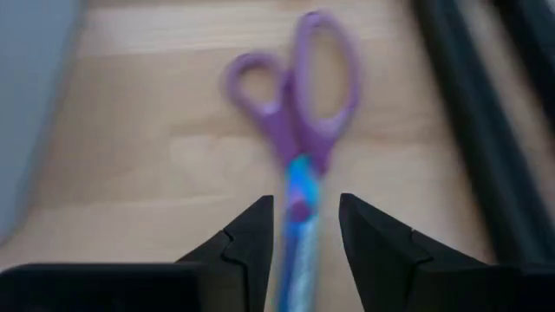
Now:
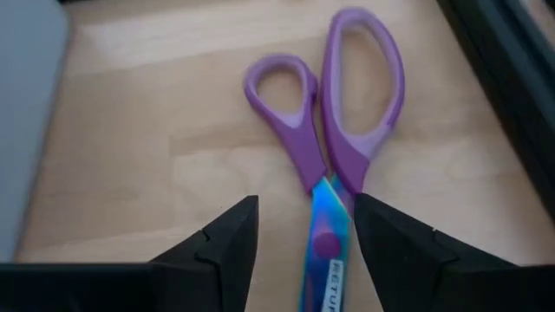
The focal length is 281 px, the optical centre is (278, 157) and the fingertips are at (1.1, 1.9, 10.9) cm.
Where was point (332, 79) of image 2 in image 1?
[300, 76]
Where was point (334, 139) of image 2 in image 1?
[302, 129]
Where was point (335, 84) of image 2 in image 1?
[302, 80]
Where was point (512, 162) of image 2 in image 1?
[458, 163]
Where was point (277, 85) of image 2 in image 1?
[253, 80]
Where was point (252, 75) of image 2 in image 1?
[233, 71]
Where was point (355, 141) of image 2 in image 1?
[319, 131]
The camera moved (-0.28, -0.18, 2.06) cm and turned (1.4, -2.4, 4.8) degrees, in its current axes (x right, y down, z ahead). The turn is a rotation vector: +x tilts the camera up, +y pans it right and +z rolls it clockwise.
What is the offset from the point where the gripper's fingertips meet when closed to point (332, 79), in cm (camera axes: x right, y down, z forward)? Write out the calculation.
In image 1: (300, 76)
Lens distortion: too large to triangulate
Estimated depth ≈ 13.8 cm
Right of the camera = (x - centre x) · depth / focal length = (332 - 278) · 13.8 / 281 = 2.7 cm
Down from the camera = (y - centre y) · depth / focal length = (79 - 157) · 13.8 / 281 = -3.8 cm
From the fingertips = (right, down, depth) - fingertips = (2.7, -3.8, 13.8) - (1.1, 1.9, 10.9) = (1.6, -5.7, 2.9) cm
Is that point where the fingertips would close? no
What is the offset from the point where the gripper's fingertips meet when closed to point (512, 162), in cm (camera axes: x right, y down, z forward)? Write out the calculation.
In image 1: (458, 163)
Lens distortion: small
Without the rotation = (458, 163) rotated by (-1.4, 2.4, -4.8) degrees = (475, 154)
Parallax in x = 475 - 512 = -37 px
Pixels from centre = 475 - 278 = 197 px
Depth = (focal length · move right - pixels from centre · move ahead) / parallax = (281 · (-0.28) - 197 · 2.06) / (-37) = (-78.68 - 405.82) / (-37) = -484.5 / (-37) = 13.1 cm
Right of the camera ≈ 11.1 cm
Down from the camera ≈ 0.2 cm
From the fingertips = (right, down, depth) - fingertips = (11.1, 0.2, 13.1) - (1.1, 1.9, 10.9) = (10.0, -1.7, 2.2) cm
Is that point where the fingertips would close? no
